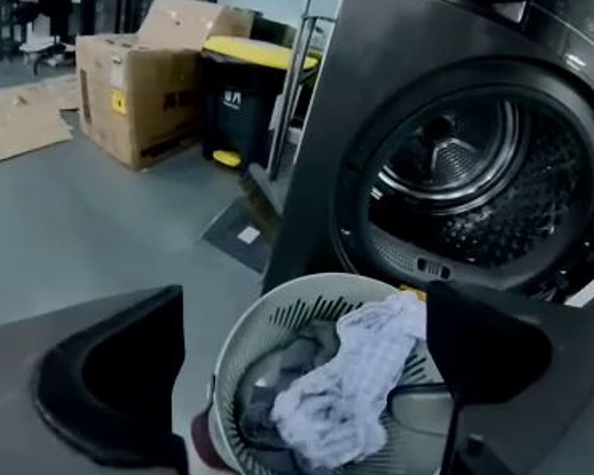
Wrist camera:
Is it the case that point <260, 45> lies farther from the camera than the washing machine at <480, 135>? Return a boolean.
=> true
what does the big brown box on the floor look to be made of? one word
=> cardboard
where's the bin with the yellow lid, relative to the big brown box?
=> right next to it
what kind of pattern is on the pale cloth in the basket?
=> a checked pattern
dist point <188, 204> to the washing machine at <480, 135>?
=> 1009 millimetres
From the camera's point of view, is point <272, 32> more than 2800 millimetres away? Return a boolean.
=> false
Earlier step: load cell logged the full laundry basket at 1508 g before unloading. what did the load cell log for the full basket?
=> It logged 1508 g for the full basket.
